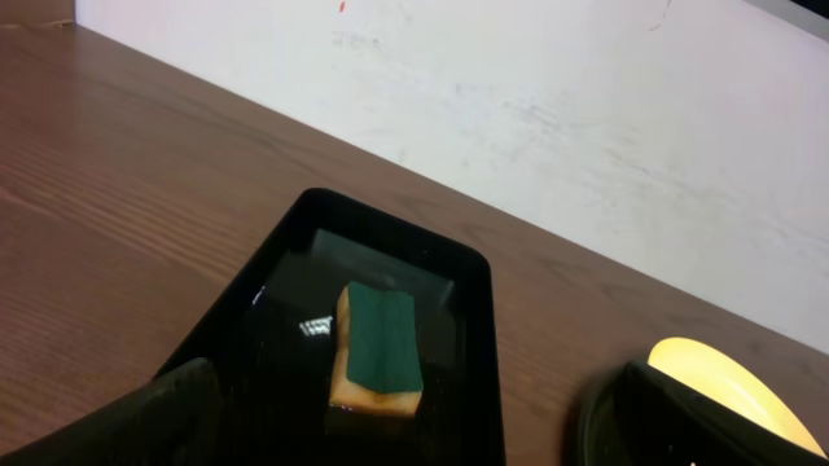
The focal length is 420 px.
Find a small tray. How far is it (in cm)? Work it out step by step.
Location: (263, 334)
Opposite edges: (196, 326), (494, 326)
Apparent span = 494 − 196 = 298 px
Real span ≈ 21.4 cm
Depth = focal length × real span ÷ apparent span = 420 × 21.4 ÷ 298 = 30.2 cm
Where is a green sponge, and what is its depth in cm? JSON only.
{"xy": [384, 366], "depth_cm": 26.6}
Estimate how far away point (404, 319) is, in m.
0.31
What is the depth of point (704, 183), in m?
0.57
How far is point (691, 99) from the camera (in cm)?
52.2
